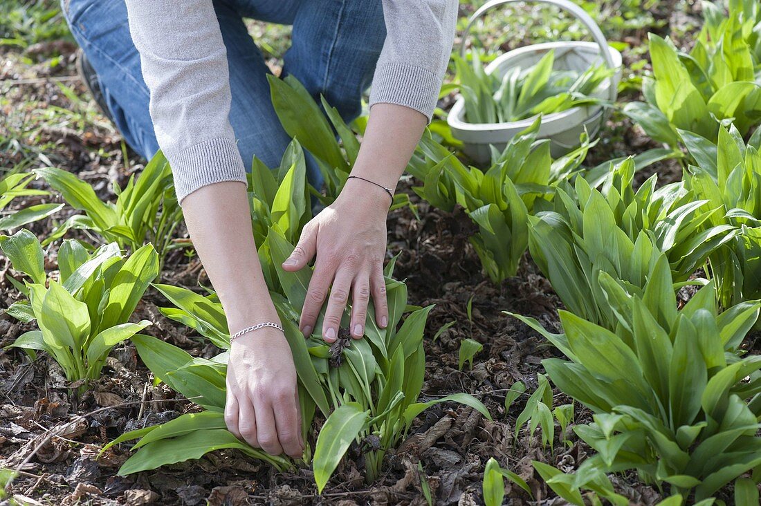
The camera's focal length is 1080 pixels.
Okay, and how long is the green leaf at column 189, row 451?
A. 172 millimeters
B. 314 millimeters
A
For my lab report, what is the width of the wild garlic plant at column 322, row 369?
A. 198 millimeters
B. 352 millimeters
B
